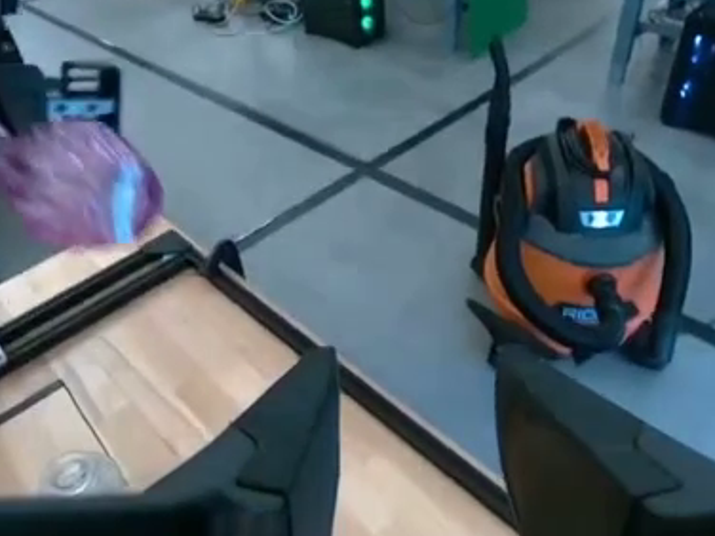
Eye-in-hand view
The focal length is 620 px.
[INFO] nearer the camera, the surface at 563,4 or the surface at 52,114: The surface at 52,114.
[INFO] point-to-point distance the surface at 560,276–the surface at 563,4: 9.0 ft.
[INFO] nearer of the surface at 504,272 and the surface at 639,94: The surface at 504,272.
